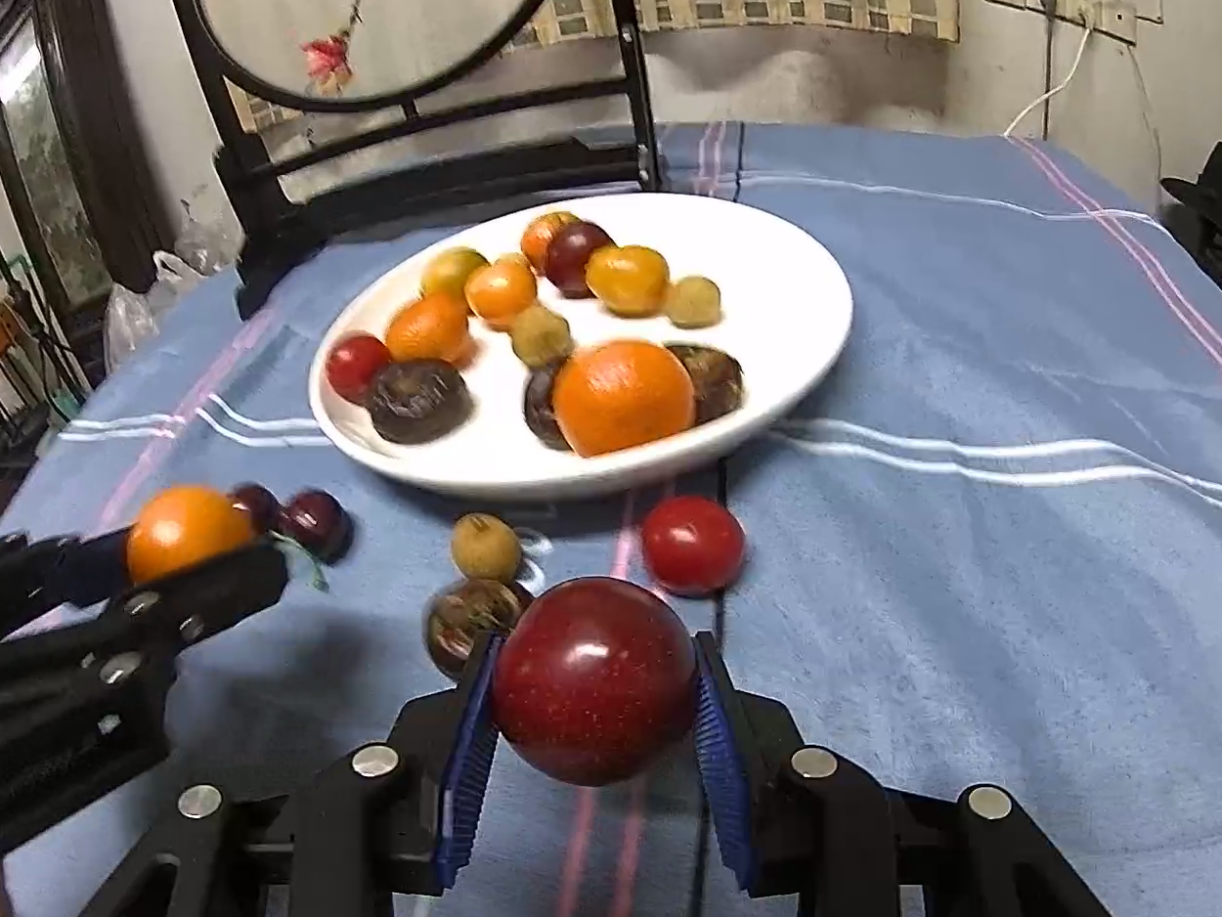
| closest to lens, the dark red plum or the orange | the dark red plum |
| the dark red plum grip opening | 3.7 centimetres |
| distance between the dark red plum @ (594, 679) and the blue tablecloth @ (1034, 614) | 15.5 centimetres |
